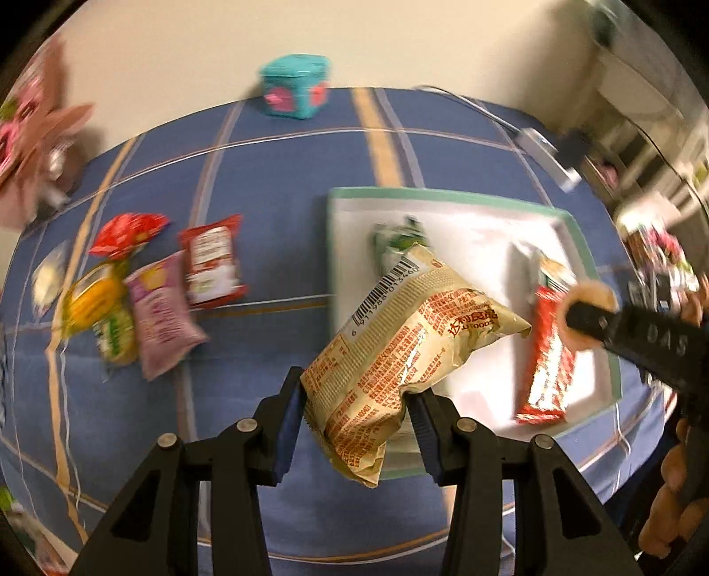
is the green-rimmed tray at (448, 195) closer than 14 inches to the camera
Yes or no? yes
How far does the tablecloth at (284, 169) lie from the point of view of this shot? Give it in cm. Somewhere near 26.5 centimeters.
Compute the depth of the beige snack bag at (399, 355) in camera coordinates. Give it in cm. 9.0 centimeters.
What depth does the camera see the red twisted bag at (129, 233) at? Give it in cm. Roughly 18.6 centimeters from the viewpoint.
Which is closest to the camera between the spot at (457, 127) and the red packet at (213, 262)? Should be the red packet at (213, 262).
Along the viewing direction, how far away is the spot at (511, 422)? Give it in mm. I'd say 184 millimeters.
